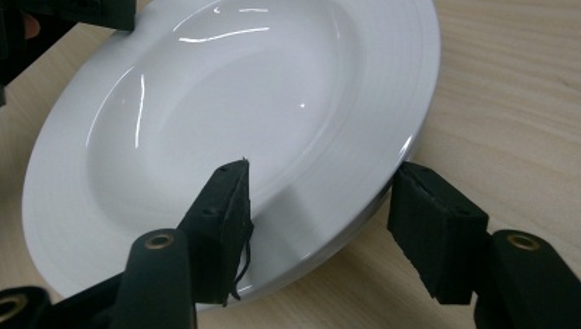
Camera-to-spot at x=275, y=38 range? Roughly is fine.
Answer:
19 cm.
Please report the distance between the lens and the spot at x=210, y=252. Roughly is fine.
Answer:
7 cm.
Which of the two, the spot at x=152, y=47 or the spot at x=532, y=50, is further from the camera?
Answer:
The spot at x=152, y=47.
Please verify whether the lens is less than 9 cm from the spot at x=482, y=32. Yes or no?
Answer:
No.
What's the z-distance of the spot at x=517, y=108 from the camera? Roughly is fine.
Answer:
15 cm.
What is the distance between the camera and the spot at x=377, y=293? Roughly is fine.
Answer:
13 cm.
